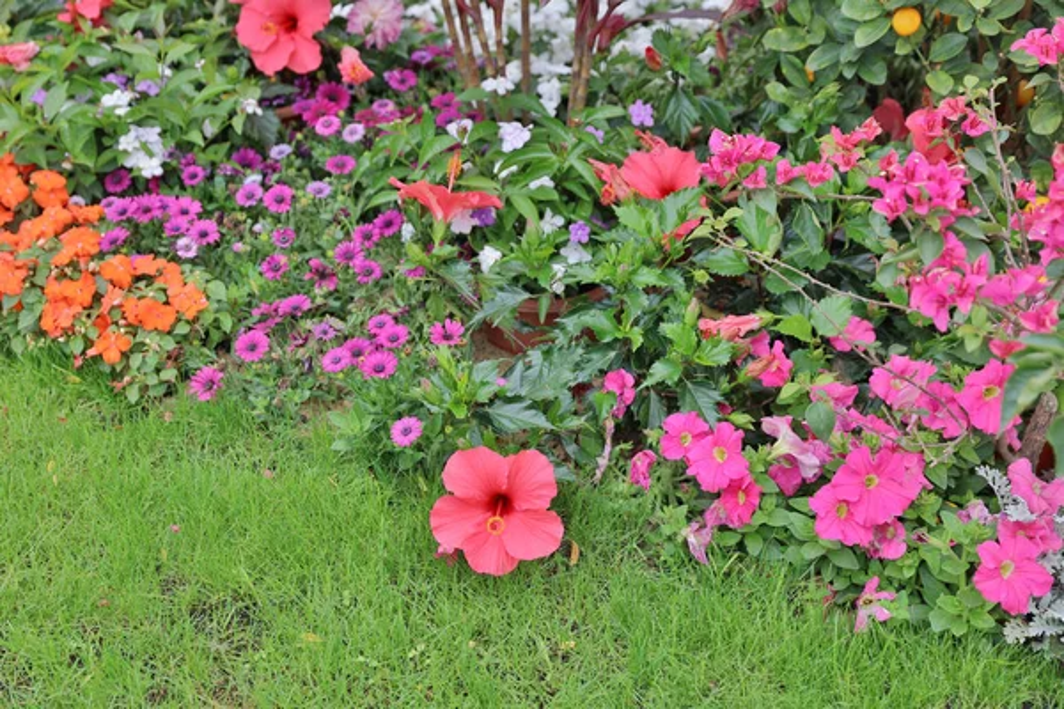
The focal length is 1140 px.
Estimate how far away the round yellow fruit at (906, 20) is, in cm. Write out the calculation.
Endpoints: (891, 22), (922, 22)
True span ≈ 7.1 cm
Apparent span = 922 − 891 = 31 px
Depth = focal length × true span / apparent span = 1140 × 7.1 / 31 = 261.1 cm
